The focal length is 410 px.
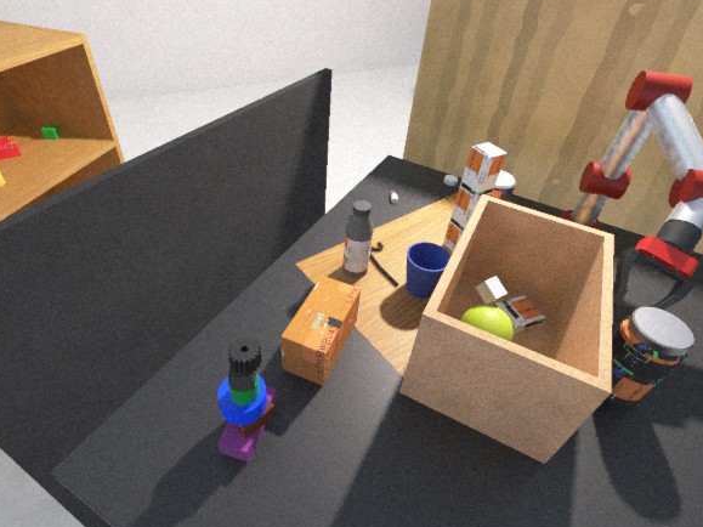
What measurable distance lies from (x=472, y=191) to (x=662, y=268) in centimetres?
30.1

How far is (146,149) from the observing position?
230.9 cm

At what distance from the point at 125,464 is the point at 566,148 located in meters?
1.122

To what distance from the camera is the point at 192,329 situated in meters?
0.959

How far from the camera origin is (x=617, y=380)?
0.577 metres

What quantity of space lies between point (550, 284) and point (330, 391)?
416mm

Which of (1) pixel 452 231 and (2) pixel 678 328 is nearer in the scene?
(2) pixel 678 328

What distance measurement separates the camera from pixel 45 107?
1.173 metres

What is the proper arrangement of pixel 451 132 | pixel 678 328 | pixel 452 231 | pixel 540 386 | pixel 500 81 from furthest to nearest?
pixel 451 132
pixel 500 81
pixel 452 231
pixel 678 328
pixel 540 386

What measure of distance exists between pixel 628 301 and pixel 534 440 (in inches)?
16.01

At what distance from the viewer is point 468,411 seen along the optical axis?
545 mm

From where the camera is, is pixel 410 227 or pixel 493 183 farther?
pixel 410 227

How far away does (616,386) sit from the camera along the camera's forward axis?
583mm

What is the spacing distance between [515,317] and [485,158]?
0.268 meters

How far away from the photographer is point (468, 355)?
1.586ft

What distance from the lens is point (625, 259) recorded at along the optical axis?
2.022ft

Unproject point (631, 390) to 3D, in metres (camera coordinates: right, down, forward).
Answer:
(0.382, 0.172, 0.573)

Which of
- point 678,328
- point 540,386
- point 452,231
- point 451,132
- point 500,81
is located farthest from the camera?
point 451,132

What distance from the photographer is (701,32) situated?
0.813 meters

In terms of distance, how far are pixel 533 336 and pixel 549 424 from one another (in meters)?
0.217

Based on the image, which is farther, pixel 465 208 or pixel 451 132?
pixel 451 132

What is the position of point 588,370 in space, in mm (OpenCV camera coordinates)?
(265, 120, 470)

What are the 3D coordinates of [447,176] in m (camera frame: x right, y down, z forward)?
(0.241, -0.219, 1.034)
